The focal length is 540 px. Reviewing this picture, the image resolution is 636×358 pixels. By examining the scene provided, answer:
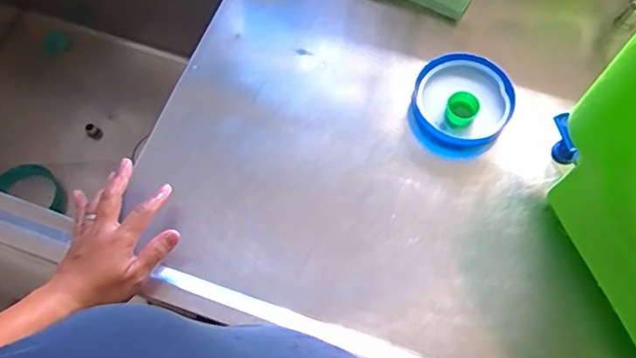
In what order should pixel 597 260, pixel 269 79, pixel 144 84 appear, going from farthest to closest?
pixel 144 84
pixel 269 79
pixel 597 260

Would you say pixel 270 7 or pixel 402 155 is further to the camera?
pixel 270 7

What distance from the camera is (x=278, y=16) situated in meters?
0.732

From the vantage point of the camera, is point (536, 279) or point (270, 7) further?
point (270, 7)

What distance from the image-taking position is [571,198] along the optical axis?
56.0 centimetres

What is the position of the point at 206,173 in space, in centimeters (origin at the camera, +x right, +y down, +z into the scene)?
(-13.2, -0.6, 64.3)

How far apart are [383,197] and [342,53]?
21.2 centimetres

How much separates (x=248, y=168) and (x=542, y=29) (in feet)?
1.499

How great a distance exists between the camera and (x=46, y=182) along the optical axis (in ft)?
3.403

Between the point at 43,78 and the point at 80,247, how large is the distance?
74.5cm

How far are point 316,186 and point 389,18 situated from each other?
275mm

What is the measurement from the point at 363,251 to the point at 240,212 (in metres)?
0.150

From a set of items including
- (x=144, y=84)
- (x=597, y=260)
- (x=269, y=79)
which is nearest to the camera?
(x=597, y=260)

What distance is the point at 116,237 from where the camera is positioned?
1.789 feet

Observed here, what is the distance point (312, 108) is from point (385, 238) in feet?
0.627

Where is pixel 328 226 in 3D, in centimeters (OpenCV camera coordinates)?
(1.2, 5.5, 62.1)

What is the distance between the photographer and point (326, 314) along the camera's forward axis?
0.582 m

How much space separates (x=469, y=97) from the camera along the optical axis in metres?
0.660

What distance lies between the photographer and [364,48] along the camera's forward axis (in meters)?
0.725

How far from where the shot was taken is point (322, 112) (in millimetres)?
681

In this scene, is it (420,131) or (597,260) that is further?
(420,131)

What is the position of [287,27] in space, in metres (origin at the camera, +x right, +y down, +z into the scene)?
(-0.042, -0.204, 0.725)

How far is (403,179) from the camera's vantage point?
0.642 m
